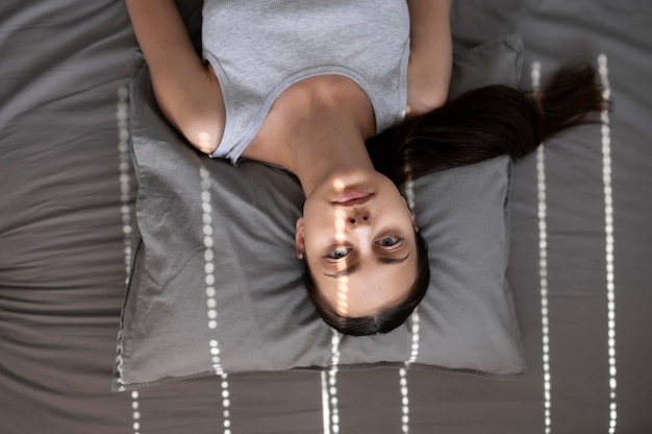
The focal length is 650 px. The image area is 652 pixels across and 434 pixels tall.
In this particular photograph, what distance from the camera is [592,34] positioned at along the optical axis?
1459mm

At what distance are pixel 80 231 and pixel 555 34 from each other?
1.12m

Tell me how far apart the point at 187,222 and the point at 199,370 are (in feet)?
0.97

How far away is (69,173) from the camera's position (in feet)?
4.47

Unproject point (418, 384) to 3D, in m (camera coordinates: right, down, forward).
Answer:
(0.19, 0.35, 1.37)

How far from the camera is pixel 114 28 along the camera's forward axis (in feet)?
4.63

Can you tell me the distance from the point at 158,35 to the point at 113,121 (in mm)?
217

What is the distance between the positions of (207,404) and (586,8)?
1.20 meters

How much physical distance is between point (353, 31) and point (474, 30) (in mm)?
321

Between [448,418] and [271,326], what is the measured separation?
44 centimetres

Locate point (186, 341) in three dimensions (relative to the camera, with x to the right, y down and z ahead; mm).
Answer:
(-268, 240, 1252)

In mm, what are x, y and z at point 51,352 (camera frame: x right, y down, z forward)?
(-565, 278, 1337)

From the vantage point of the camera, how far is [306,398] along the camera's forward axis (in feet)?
4.44

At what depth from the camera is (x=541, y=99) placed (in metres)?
1.42

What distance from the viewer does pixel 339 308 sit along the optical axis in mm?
1172

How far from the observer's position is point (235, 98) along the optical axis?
4.18 ft

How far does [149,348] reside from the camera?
126 cm

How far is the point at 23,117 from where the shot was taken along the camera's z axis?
1380 mm
